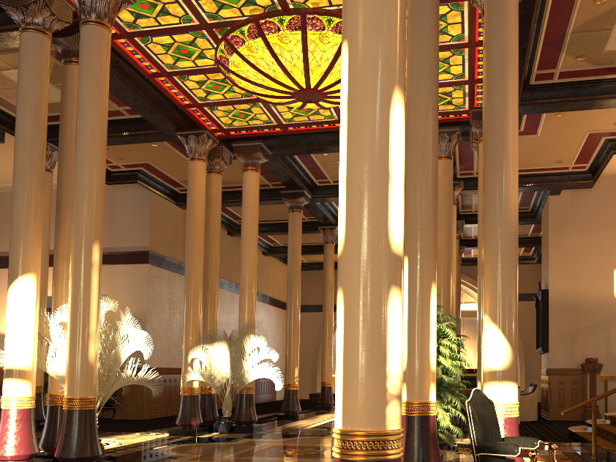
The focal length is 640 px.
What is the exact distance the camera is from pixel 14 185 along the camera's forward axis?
8023 millimetres

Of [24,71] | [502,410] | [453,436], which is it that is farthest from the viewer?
[453,436]

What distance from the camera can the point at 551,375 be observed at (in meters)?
15.8

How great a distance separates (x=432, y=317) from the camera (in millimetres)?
6491

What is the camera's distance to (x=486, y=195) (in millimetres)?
6636

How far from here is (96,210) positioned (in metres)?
7.78

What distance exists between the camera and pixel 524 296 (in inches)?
1066

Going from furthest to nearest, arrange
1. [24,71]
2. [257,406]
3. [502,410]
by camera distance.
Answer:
1. [257,406]
2. [24,71]
3. [502,410]

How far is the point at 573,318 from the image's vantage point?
631 inches

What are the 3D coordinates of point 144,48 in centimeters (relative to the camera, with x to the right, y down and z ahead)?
(-254, -275, 1055)

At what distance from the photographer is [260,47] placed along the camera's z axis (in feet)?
32.1

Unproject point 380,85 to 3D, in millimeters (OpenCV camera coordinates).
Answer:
(368, -736, 3422)

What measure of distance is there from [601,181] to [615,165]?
93cm

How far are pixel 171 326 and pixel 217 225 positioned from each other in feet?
17.7

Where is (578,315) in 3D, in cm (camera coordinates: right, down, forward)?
(703, 214, 1600)

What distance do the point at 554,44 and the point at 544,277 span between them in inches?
346

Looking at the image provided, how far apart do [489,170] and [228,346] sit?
7.23 m

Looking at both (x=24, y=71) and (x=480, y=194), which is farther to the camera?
(x=480, y=194)

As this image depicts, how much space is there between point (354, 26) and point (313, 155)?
11620 millimetres

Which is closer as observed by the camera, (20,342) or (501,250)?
(501,250)

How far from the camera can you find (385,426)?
3.05 metres

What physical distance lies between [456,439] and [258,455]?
4049 mm
